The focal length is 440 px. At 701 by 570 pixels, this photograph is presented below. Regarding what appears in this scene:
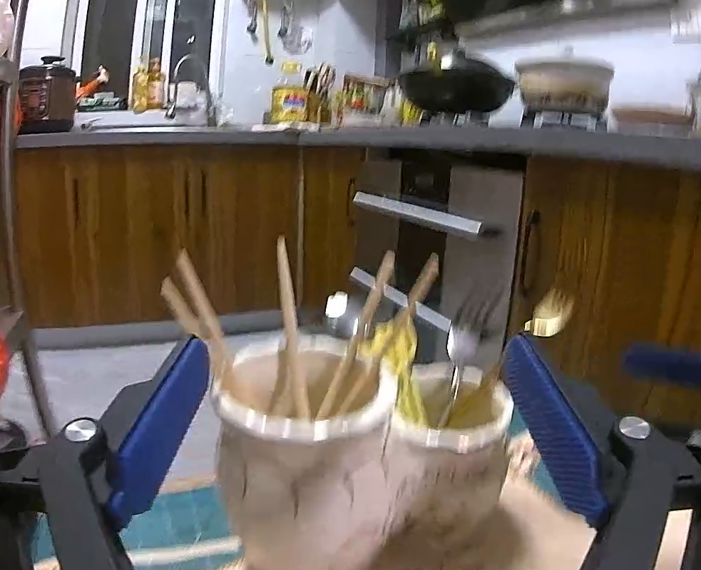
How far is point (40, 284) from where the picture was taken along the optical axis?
4.187 ft

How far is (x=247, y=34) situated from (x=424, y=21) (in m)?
0.89

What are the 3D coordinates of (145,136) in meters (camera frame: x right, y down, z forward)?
(-0.693, -0.478, 1.296)

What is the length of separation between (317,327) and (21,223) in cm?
114.8

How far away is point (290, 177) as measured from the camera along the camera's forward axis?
159.2 centimetres

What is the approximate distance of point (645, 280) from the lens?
50.6 centimetres

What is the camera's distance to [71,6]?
55.96 inches

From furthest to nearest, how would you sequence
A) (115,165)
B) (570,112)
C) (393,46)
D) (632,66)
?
(393,46), (115,165), (632,66), (570,112)

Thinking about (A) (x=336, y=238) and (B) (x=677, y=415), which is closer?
(B) (x=677, y=415)

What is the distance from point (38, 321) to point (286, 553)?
1579mm

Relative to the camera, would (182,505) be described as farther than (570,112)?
No

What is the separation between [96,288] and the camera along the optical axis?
1378 millimetres

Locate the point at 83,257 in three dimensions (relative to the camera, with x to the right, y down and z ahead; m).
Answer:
(-0.927, -0.069, 1.327)

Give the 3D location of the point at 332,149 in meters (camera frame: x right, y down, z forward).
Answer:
(-0.057, -0.429, 1.349)

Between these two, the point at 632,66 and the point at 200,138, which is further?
the point at 200,138

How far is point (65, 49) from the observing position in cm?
150.5

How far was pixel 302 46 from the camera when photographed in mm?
1945

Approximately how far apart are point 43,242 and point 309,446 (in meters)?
1.51

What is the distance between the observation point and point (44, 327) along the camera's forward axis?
1323 mm

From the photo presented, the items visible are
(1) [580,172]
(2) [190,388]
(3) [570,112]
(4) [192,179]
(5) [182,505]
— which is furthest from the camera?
(4) [192,179]

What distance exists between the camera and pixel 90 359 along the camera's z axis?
1.36 m

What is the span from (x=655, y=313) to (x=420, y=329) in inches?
23.17

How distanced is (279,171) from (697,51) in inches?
55.91
